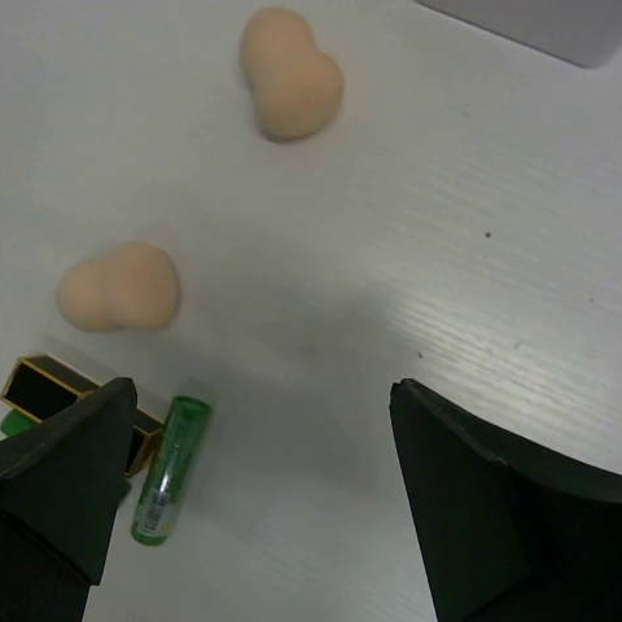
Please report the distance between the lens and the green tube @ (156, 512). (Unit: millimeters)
227 mm from the camera.
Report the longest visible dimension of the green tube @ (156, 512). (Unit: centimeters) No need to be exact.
Roughly 7 cm.
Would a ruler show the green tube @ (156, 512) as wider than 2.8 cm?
No
